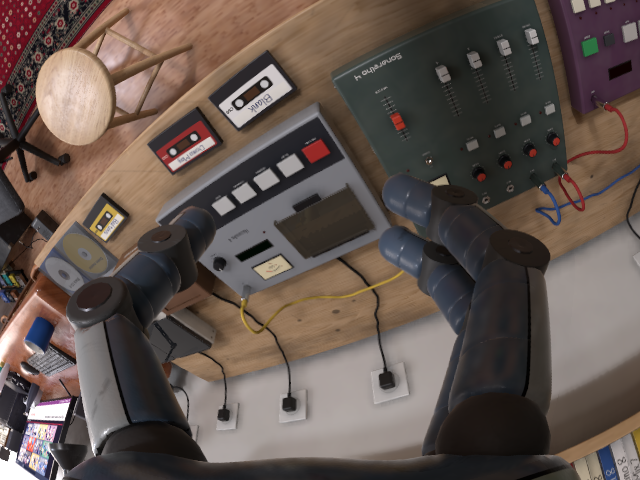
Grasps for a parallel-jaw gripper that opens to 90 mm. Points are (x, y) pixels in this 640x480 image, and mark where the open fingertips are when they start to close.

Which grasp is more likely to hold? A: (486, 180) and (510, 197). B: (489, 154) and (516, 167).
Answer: B

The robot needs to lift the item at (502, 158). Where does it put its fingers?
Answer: [[494, 170], [513, 150]]

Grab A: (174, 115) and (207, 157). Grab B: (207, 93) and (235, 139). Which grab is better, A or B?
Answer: A

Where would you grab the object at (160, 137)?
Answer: [[169, 118], [201, 161]]

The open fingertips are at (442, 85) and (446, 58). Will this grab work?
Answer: Yes

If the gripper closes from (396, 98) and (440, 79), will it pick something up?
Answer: No

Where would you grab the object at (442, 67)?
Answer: [[428, 77], [453, 67]]

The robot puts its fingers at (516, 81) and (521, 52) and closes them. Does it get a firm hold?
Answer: No

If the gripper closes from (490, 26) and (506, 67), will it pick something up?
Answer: Yes

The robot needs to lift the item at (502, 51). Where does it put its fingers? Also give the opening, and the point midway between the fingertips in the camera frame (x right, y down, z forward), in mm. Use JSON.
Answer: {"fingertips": [[490, 51], [511, 41]], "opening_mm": 33, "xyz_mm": [215, -230, 297]}

